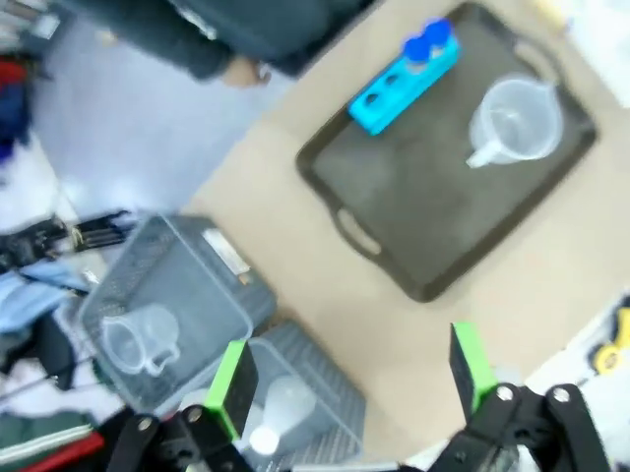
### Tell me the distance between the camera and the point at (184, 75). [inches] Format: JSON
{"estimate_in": 61.1}

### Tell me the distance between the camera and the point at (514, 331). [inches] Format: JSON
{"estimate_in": 18.9}

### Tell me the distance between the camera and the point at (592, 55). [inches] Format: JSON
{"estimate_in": 15.2}

